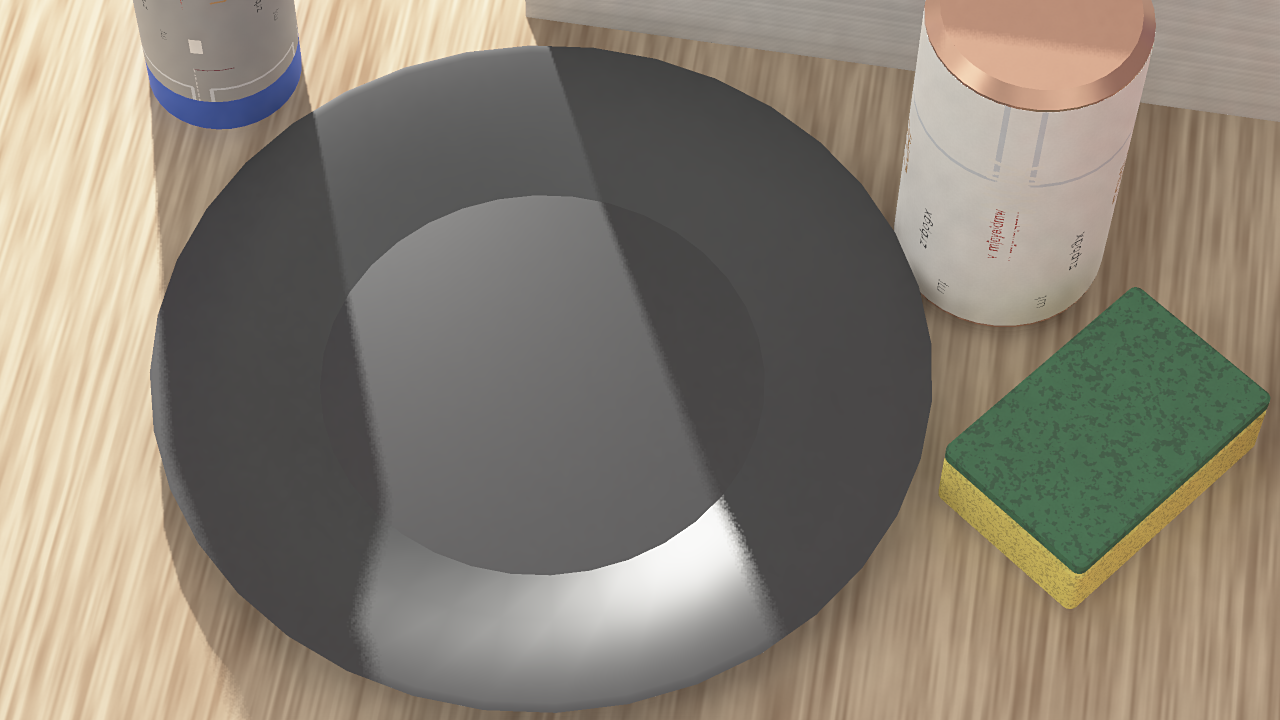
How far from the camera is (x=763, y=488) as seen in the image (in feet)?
3.133

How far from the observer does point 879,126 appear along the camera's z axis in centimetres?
103.4

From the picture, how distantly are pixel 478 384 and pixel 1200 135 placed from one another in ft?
0.824

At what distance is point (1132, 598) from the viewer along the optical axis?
0.945 m

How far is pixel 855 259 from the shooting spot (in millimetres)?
991

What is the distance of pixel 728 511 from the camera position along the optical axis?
95.2 cm

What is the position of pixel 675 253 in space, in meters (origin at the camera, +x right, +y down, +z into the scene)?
(0.011, -0.034, 1.003)

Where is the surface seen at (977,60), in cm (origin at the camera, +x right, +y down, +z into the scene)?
(9.5, -8.4, 89.7)

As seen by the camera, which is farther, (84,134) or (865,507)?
(84,134)

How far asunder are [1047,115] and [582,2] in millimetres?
207

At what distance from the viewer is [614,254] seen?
3.289ft

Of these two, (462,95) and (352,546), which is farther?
(462,95)

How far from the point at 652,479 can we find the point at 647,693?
0.078 metres

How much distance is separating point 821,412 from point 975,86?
12.3cm

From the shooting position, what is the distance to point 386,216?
1.006 meters

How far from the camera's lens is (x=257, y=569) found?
93.1 cm
